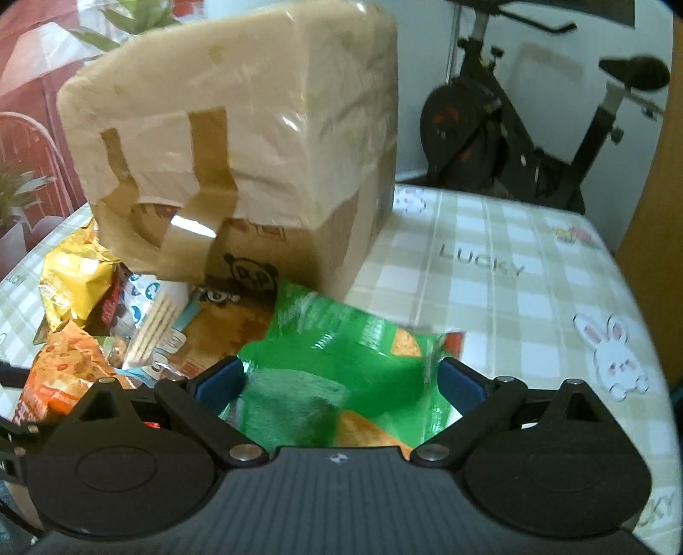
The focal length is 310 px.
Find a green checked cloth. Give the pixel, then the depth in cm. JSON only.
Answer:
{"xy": [512, 277], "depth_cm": 27.6}

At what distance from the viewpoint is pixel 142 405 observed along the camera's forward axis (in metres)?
0.074

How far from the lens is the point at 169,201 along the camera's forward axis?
198 millimetres

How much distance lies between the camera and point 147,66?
0.126 metres

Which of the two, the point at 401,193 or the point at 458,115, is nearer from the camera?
the point at 401,193

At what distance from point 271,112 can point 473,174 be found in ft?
4.118

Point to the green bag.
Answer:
(342, 372)

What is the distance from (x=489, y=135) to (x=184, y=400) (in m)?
1.264

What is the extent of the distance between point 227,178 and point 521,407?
173 millimetres

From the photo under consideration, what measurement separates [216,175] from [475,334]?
213 millimetres

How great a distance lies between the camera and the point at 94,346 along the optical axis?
179 millimetres

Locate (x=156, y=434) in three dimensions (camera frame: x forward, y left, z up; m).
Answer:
(0.055, 0.039, -0.033)

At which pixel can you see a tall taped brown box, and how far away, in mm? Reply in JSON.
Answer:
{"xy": [239, 128], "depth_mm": 143}

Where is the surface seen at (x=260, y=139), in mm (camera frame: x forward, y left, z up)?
(144, 39, 71)

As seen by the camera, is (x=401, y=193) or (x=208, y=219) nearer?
(x=208, y=219)

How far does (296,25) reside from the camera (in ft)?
0.336

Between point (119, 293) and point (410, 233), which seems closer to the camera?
point (119, 293)

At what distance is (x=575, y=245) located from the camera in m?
0.316

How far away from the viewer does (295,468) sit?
5.1 centimetres

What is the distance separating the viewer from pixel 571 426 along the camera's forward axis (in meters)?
0.053

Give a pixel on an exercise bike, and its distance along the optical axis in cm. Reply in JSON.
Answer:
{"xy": [512, 128], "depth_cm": 91.0}
